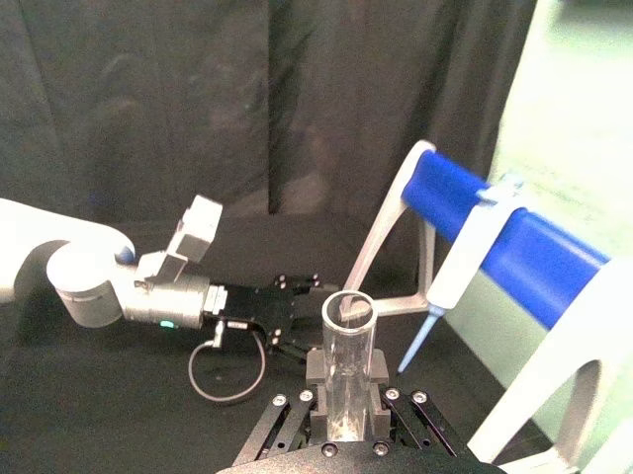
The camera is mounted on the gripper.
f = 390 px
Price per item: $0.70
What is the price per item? The price per item is $0.70.
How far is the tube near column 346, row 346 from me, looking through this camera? 14.9 cm
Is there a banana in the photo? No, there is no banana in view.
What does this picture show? A gripper holds a clear glass tube in front of a white and blue rack with a pipette hanging on it, while another robot arm reaches in from the left against dark fabric.
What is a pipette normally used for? Measuring and transferring small amounts of liquid
